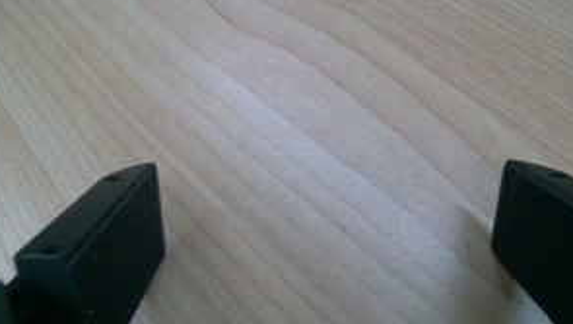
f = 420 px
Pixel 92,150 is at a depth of 11 centimeters.
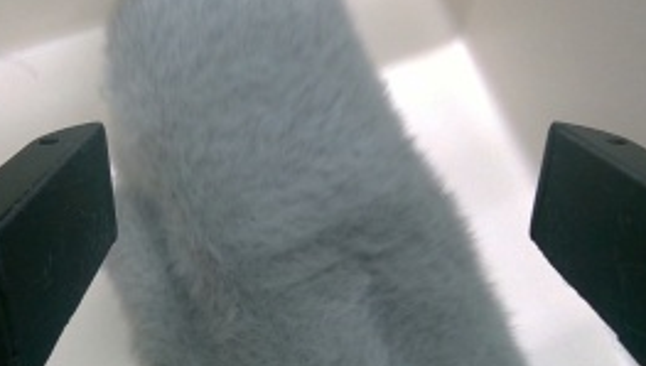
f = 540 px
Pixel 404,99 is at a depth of 23 centimeters.
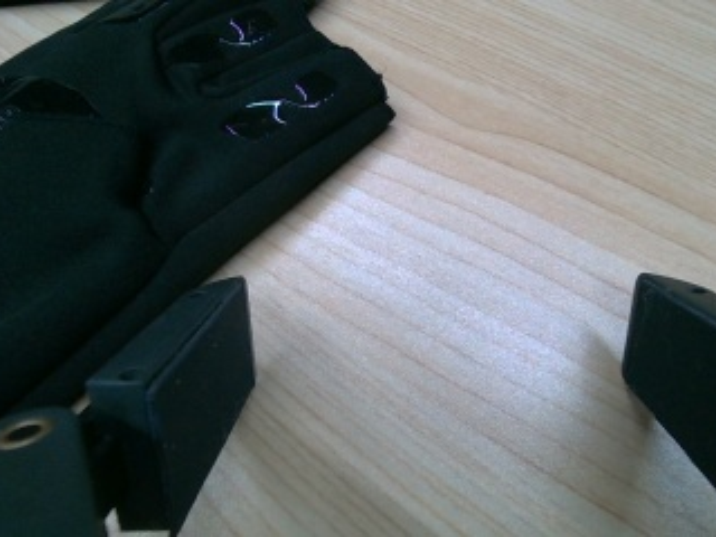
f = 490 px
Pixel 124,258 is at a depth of 11 centimeters.
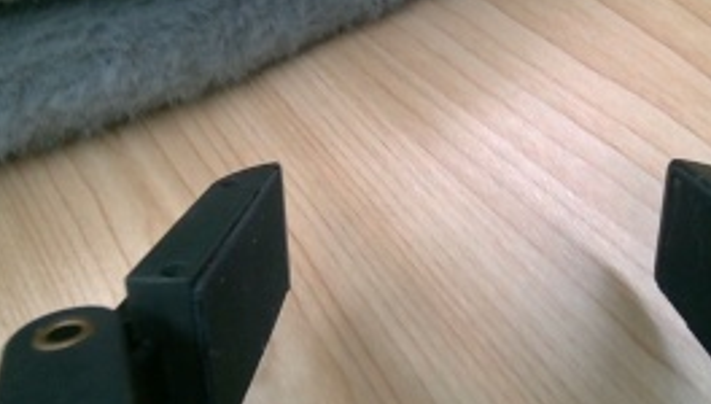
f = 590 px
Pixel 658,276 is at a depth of 11 centimeters.
